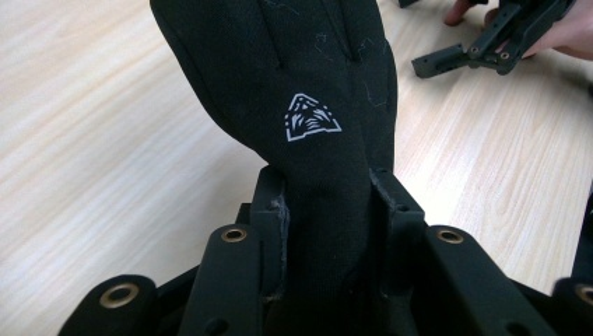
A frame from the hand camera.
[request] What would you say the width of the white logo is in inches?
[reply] It's about 0.5in across.
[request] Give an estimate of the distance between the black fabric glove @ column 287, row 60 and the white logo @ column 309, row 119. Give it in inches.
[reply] ~0.8in
